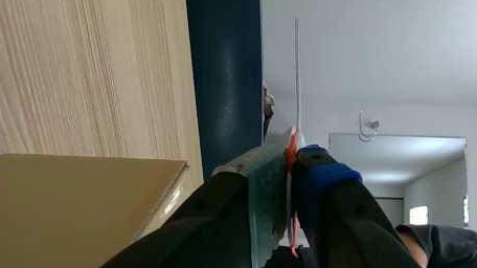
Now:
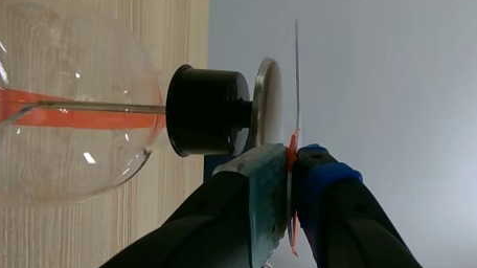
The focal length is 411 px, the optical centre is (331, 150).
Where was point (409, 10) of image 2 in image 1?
out of view
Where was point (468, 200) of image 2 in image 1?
[476, 28]
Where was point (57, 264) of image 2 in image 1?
[10, 76]
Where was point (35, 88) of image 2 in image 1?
out of view
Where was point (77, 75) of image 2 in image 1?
out of view
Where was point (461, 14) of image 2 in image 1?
out of view
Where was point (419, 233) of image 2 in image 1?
[422, 64]
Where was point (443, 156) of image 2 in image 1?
out of view
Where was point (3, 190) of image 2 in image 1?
out of view
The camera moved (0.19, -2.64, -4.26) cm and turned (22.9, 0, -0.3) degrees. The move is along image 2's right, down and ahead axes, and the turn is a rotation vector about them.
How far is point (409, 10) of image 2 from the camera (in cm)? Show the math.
Same point in image 1: out of view, so can't triangulate
Depth by eye ~ 107.2 cm
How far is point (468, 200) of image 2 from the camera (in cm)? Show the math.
Same point in image 1: (476, 28)
Lens distortion: small
With the camera's turn undone = (476, 28) rotated by (-22.9, 0, 0.3) degrees = (471, 197)
Disparity in x = 471 - 468 = 3 px, too small to triangulate
Depth by eye ~ 188.4 cm
